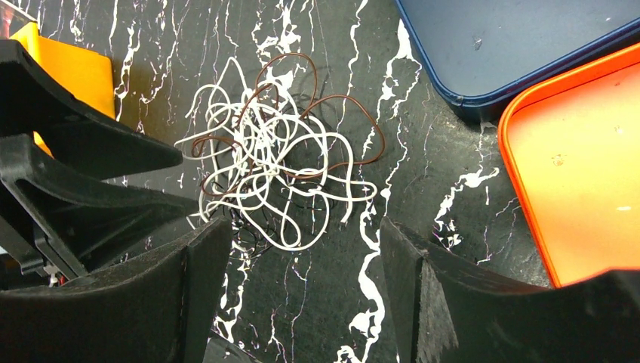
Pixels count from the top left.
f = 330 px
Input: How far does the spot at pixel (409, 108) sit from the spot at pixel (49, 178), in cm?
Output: 20
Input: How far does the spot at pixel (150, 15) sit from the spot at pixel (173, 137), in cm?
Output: 14
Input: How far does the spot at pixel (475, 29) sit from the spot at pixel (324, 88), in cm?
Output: 11
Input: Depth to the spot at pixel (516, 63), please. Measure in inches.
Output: 7
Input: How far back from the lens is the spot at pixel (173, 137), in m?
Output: 0.34
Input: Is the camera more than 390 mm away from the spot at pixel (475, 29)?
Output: no
